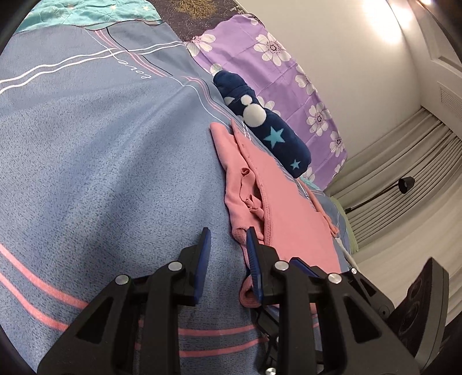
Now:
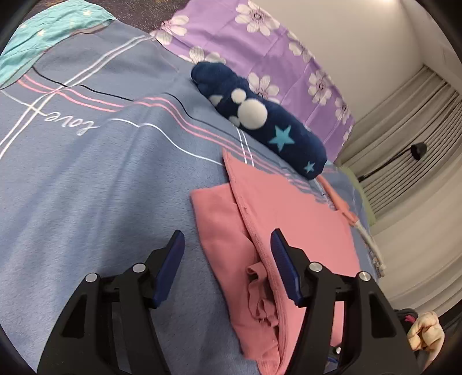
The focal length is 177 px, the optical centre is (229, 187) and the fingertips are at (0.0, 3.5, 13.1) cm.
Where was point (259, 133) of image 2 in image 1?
[257, 130]
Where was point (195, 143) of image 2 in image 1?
[214, 112]
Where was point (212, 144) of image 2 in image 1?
[225, 117]
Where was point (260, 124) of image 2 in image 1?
[259, 123]
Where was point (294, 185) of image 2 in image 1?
[280, 170]
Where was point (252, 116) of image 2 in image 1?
[254, 116]
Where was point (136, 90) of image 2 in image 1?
[176, 74]
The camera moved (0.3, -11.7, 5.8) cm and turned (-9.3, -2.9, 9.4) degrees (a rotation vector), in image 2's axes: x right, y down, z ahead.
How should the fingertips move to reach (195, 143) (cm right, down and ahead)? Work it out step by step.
Same point in image 1: (214, 112)
Lens distortion: too large to triangulate
Estimated depth ≈ 19.7 cm
Right of the camera ≈ -3.8 cm
Down from the camera ≈ -5.1 cm
From the fingertips = (right, down, depth) - fingertips = (-3.8, -5.1, 19.7) - (0.0, 3.5, 13.1) = (-3.8, -8.6, 6.6) cm
Between the fingers? no
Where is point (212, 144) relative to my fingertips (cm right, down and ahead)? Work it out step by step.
Same point in image 1: (225, 117)
Lens distortion: too large to triangulate
Estimated depth ≈ 21.7 cm
Right of the camera = (x - centre x) · depth / focal length = (212 - 229) · 21.7 / 177 = -2.1 cm
Down from the camera = (y - centre y) · depth / focal length = (144 - 187) · 21.7 / 177 = -5.3 cm
From the fingertips = (right, down, depth) - fingertips = (-2.1, -5.3, 21.7) - (0.0, 3.5, 13.1) = (-2.1, -8.8, 8.6) cm
Between the fingers? no
